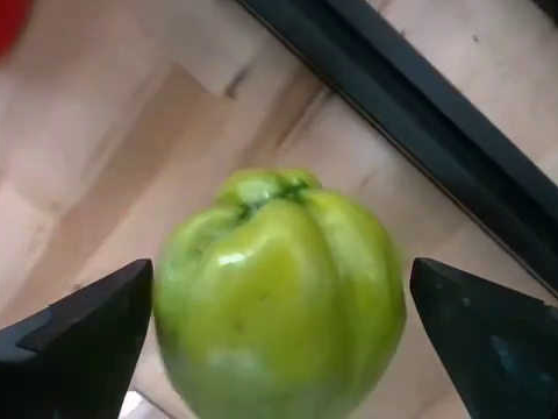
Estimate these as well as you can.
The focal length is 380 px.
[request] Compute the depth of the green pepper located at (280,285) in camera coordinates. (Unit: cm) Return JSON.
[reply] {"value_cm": 8.5}
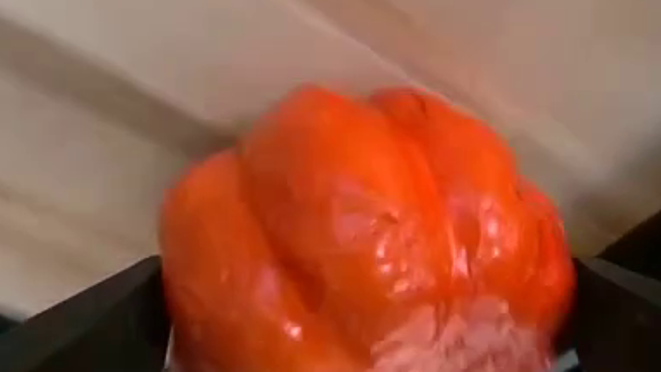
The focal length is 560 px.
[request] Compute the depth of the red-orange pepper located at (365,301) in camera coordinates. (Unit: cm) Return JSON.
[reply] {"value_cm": 8.0}
